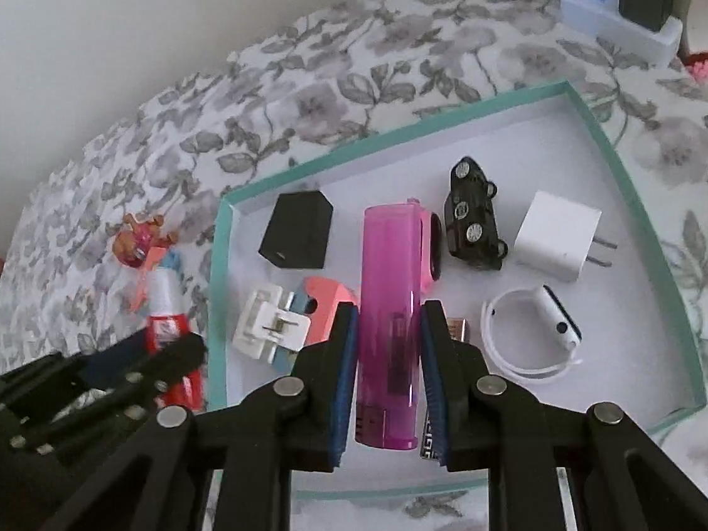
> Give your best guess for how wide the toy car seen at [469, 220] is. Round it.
3 cm.
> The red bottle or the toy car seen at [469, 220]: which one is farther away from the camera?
The toy car.
